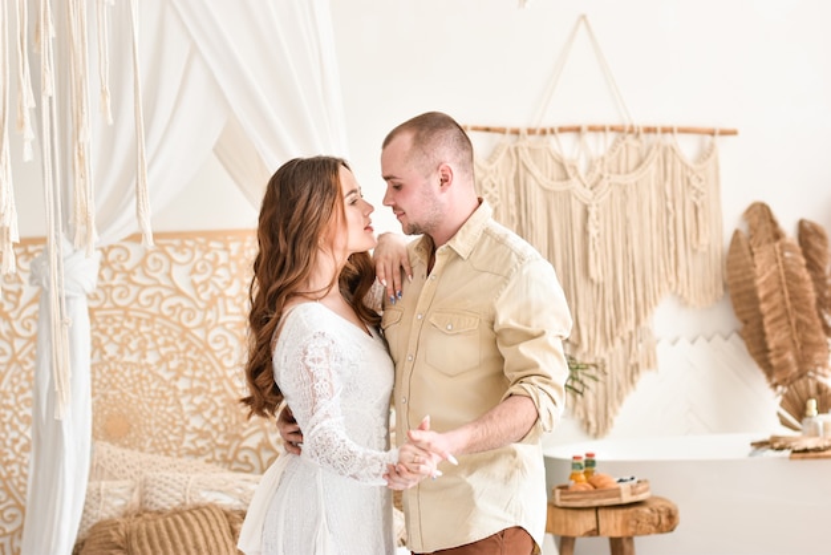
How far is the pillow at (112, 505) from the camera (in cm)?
445.3
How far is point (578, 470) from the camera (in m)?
4.639
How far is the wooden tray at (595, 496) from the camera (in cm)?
448.8
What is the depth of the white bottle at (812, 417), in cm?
500.8
